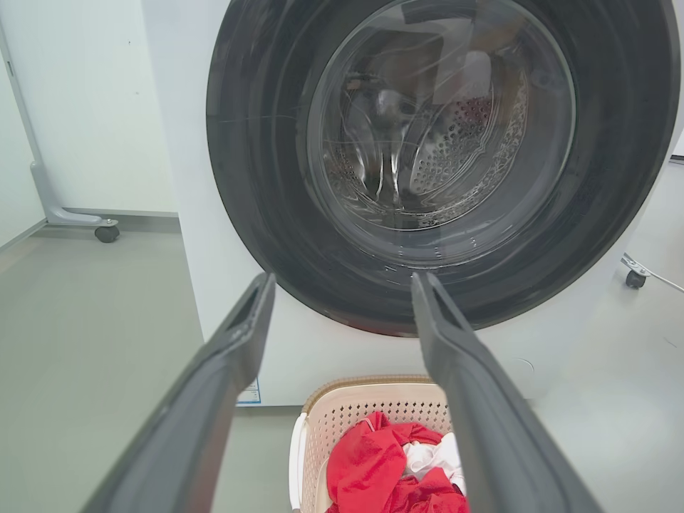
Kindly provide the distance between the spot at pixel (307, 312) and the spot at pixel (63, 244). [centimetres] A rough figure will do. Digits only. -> 107
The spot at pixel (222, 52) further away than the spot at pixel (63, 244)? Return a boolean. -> false
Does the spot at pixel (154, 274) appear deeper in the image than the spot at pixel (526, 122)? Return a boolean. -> true
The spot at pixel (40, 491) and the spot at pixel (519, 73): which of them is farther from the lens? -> spot at pixel (40, 491)
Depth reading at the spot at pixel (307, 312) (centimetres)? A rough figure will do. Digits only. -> 50
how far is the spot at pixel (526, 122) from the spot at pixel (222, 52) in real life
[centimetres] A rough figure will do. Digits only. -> 34
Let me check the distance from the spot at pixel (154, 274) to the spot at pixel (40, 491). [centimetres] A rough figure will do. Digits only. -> 61
